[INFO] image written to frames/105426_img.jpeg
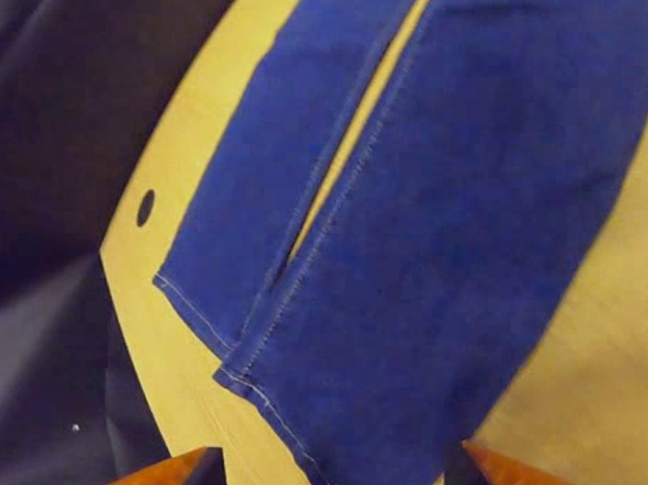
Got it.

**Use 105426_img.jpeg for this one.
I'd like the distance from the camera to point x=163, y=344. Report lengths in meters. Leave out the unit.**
0.403

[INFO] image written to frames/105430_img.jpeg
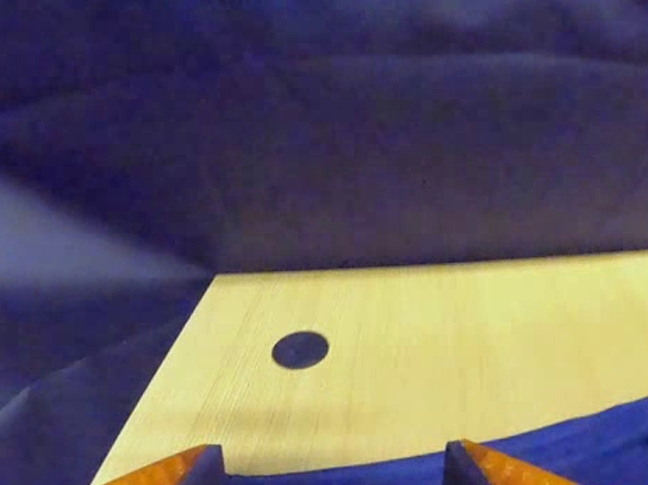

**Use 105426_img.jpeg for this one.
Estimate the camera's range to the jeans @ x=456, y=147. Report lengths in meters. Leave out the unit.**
0.218

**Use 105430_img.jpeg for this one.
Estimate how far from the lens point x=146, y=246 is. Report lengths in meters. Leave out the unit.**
0.463

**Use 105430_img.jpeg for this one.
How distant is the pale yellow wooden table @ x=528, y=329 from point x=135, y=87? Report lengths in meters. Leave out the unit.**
0.424

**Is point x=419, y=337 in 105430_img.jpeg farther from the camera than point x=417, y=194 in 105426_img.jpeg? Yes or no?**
Yes.

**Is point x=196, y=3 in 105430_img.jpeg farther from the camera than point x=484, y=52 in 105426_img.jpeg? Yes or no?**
Yes.

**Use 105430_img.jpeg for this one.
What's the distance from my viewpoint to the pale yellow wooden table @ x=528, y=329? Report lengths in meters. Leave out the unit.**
0.389

